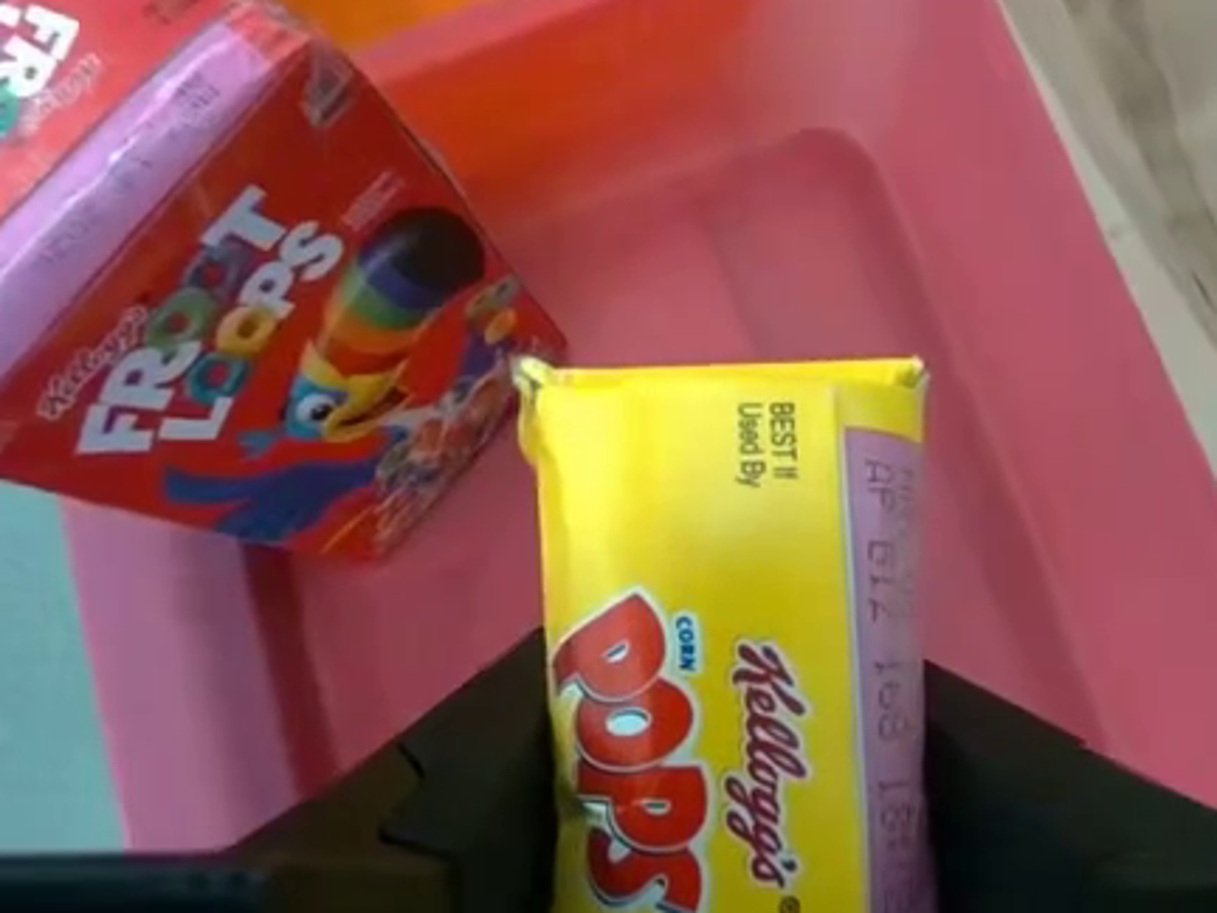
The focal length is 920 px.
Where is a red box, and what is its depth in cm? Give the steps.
Pixel: (184, 314)
Edges: (6, 478), (365, 84)
Apparent size = √((365 − 6)² + (478 − 84)²) = 533 px
Real size ≈ 6.8 cm
Distance = focal length × real size / apparent size = 920 × 6.8 / 533 = 11.7 cm
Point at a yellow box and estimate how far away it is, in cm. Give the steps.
Pixel: (728, 474)
Edges: (549, 688), (918, 676)
Apparent size = √((918 − 549)² + (688 − 676)²) = 369 px
Real size ≈ 3.2 cm
Distance = focal length × real size / apparent size = 920 × 3.2 / 369 = 8.0 cm
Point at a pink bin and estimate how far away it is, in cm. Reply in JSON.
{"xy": [762, 164], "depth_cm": 22.5}
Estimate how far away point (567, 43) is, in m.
0.178
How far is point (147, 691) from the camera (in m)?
0.195
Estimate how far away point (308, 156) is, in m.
0.118
